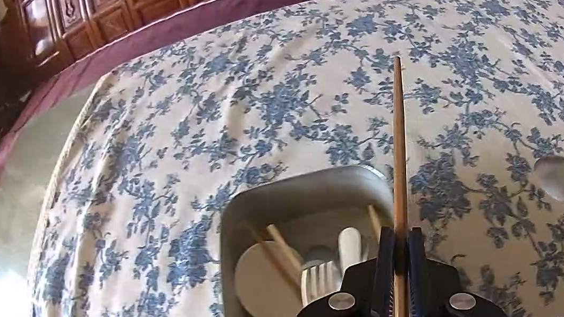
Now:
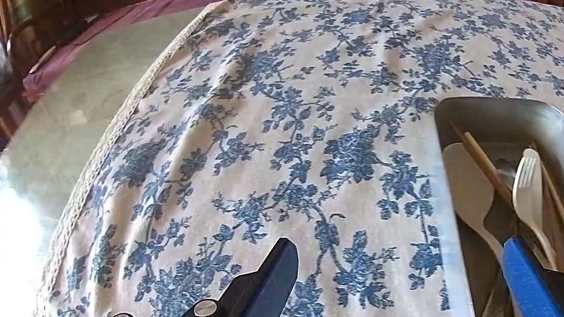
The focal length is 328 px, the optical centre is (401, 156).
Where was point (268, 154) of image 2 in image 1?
[131, 263]
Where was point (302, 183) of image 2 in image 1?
[155, 291]
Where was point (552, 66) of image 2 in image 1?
[426, 70]
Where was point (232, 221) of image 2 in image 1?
out of view
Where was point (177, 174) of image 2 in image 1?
[77, 291]
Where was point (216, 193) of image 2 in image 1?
[103, 306]
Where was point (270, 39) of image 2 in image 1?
[138, 117]
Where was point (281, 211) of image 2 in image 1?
out of view
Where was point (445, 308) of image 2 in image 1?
out of view
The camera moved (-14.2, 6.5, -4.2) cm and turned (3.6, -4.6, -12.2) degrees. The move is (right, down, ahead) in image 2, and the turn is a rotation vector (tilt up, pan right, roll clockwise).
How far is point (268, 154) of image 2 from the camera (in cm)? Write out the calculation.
Same point in image 1: (131, 263)
Lens distortion: too large to triangulate
Depth by eye ~ 28.4 cm
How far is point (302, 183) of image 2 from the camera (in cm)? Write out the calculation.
Same point in image 1: (155, 291)
Lens distortion: too large to triangulate
Depth by eye ~ 26.5 cm
